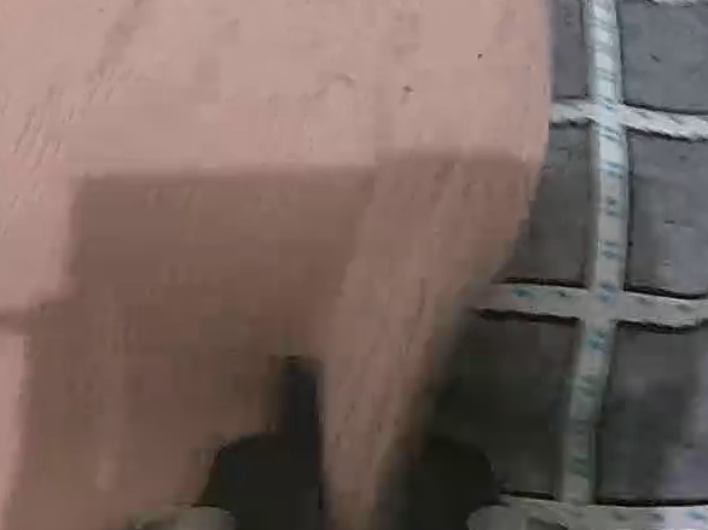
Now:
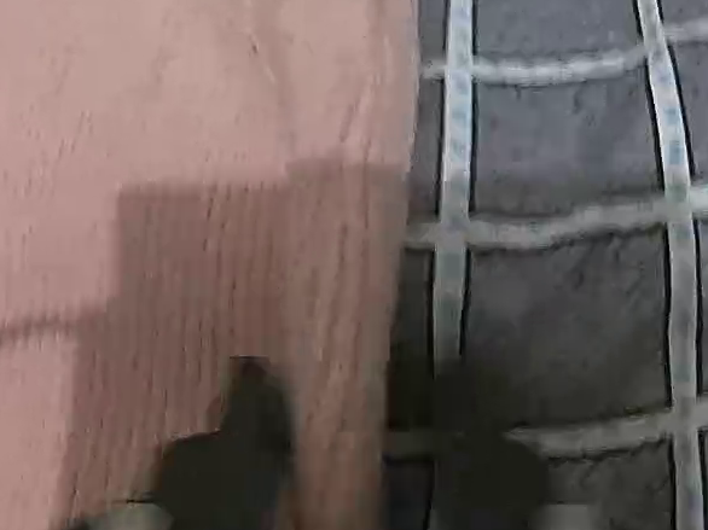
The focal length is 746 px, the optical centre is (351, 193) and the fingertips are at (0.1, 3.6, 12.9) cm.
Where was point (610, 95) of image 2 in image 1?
out of view
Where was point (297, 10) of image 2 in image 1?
[407, 20]
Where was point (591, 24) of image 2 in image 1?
out of view
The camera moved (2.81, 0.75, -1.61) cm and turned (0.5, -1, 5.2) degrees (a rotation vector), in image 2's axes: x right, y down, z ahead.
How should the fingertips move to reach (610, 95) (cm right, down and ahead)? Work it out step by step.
Match in image 1: out of view, so can't triangulate
Depth ≈ 14.8 cm
Right of the camera ≈ 5.4 cm
Down from the camera ≈ -2.0 cm
Offset = (right, down, depth) - fingertips = (5.4, -2.0, 14.8) - (0.1, 3.6, 12.9) = (5.3, -5.6, 1.9) cm
Is that point where the fingertips would close? no
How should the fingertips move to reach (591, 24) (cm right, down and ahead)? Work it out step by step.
Match in image 1: out of view, so can't triangulate
Depth ≈ 16.2 cm
Right of the camera ≈ 5.5 cm
Down from the camera ≈ -3.9 cm
Offset = (right, down, depth) - fingertips = (5.5, -3.9, 16.2) - (0.1, 3.6, 12.9) = (5.4, -7.5, 3.3) cm
Is that point where the fingertips would close? no
